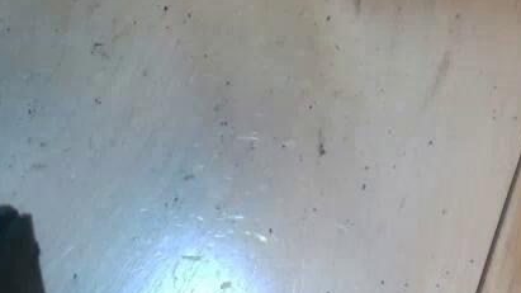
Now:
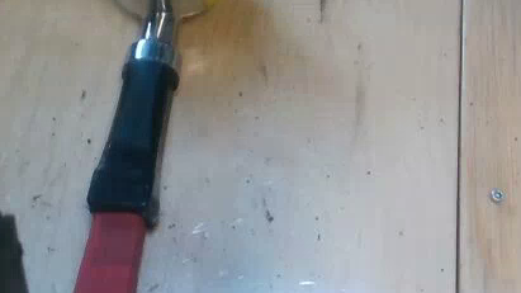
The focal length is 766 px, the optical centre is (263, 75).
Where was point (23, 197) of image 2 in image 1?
[84, 39]
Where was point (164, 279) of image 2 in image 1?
[202, 172]
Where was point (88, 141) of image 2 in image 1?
[164, 8]
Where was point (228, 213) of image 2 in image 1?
[283, 131]
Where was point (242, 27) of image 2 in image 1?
out of view
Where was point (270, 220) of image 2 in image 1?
[321, 153]
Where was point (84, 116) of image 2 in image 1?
out of view
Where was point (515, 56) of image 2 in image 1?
out of view
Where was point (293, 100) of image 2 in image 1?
[378, 44]
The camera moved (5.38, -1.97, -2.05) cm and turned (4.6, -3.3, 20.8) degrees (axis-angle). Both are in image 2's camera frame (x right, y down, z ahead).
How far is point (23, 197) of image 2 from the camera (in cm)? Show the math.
In image 1: (84, 39)
Lens distortion: small
Corrected for the turn = (84, 39) rotated by (-4.6, 3.3, -20.8) degrees = (139, 157)
Parallax in x = 139 - 23 = 116 px
Pixels from centre = 139 - 263 = -124 px
Depth = (focal length × move right - pixels from centre × move ahead) / parallax = (766 × 5.38 - (-124) × (-2.05)) / 116 = (4121.08 - 254.2) / 116 = 3866.88 / 116 = 33.3 cm
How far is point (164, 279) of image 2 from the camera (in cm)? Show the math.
In image 1: (202, 172)
Lens distortion: small
Corrected for the turn = (202, 172) rotated by (-4.6, 3.3, -20.8) degrees = (295, 241)
Parallax in x = 295 - 164 = 131 px
Pixels from centre = 295 - 263 = 32 px
Depth = (focal length × move right - pixels from centre × move ahead) / parallax = (766 × 5.38 - 32 × (-2.05)) / 131 = (4121.08 - (-65.6)) / 131 = 4186.68 / 131 = 32.0 cm
